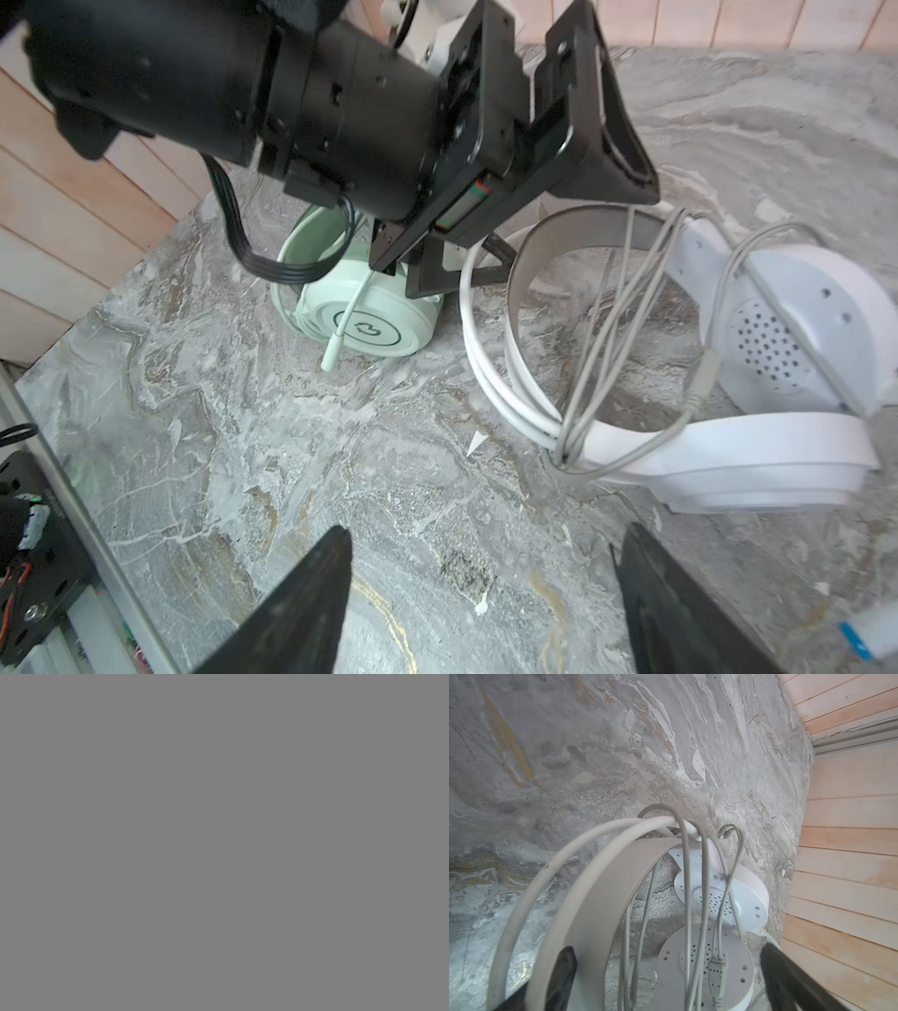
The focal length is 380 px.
What's the left/right, up/down, in/out move that gets the jaws onto the white headphones @ (799, 333)? Give it in centimeters. Use signs: + is right and down and forward.
Answer:
(15.4, -0.5, 9.7)
What is the forward (approach-axis) distance from the jaw tips to the mint-green headphones @ (373, 326)? Give it in centimeters.
Answer:
19.4
How far left or right of the fingertips is the mint-green headphones @ (373, 326)? Give it in centimeters. Use signs: + is right.
Answer:
-8.0
